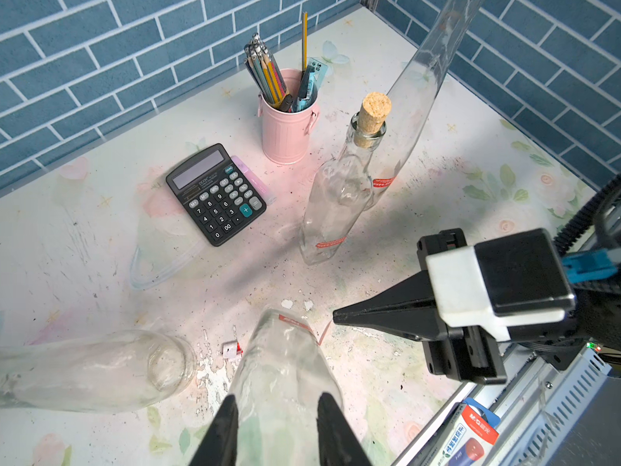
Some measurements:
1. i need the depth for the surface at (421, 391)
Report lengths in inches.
15.8 in
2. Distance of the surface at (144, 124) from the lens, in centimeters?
50.8 cm
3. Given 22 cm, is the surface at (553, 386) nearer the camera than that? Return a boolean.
false
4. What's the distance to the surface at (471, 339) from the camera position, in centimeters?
18.7 cm
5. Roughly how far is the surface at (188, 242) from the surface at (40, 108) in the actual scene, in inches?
12.6 in
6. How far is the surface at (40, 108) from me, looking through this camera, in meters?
0.394 m
